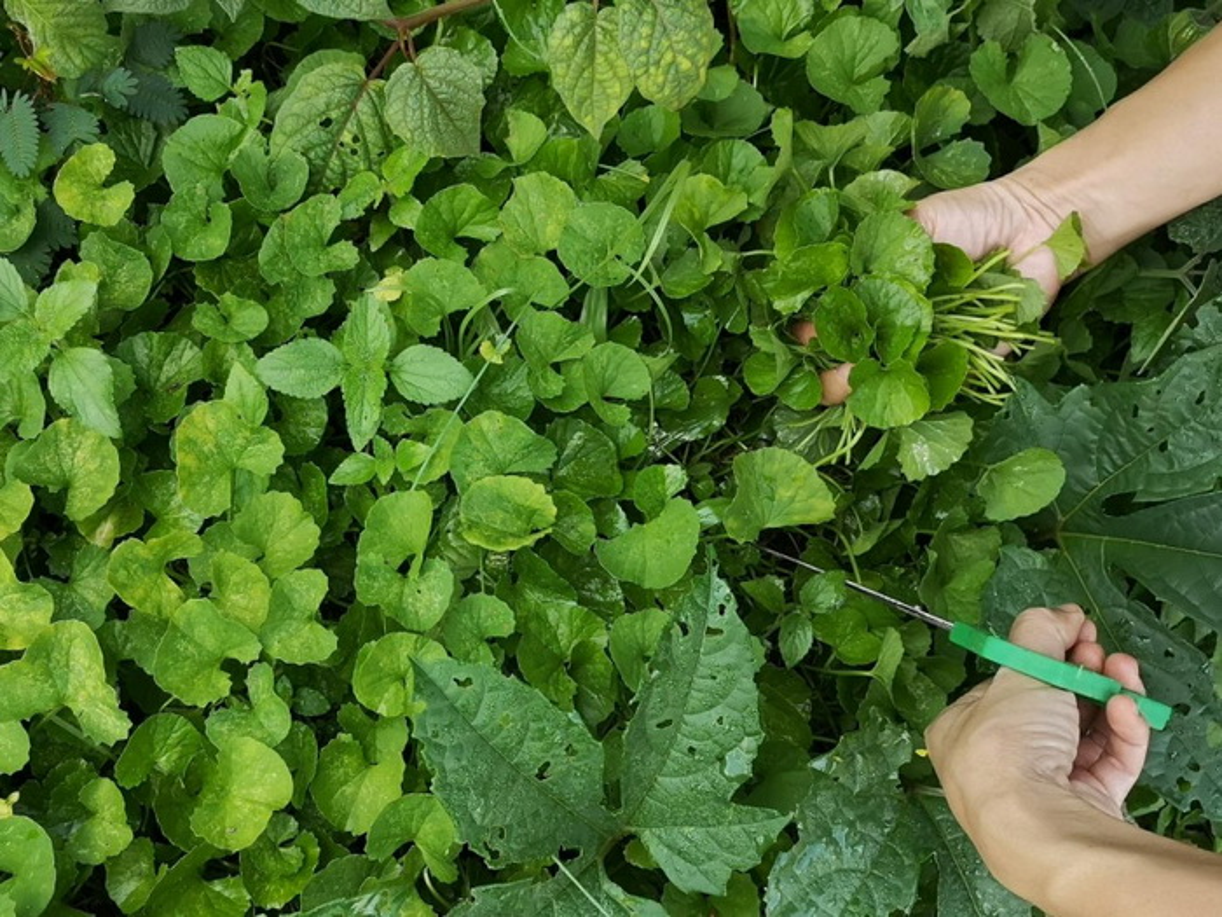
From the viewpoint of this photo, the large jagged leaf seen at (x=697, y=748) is 75.9 cm away.
